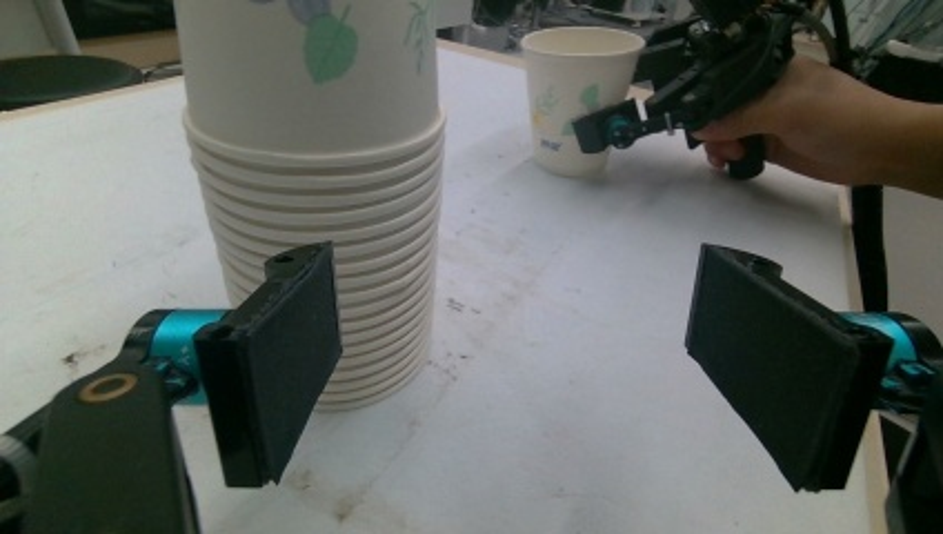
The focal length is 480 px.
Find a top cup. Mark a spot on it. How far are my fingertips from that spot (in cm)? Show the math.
Where the fingertips would meet: pixel (512, 298), depth ~ 11.4 cm
Top cup: pixel (312, 83), depth ~ 10.7 cm
Ahead = object depth - fingertip depth = 10.7 - 11.4 = -0.7 cm
Right of the fingertips ~ -4.5 cm
Down from the fingertips ~ -4.8 cm
Distance = sqrt(ahead**2 + right**2 + down**2) = sqrt((-0.7)**2 + (-4.5)**2 + (-4.8)**2) = 6.6 cm
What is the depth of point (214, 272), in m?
0.220
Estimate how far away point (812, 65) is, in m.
0.279
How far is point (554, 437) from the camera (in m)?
0.169
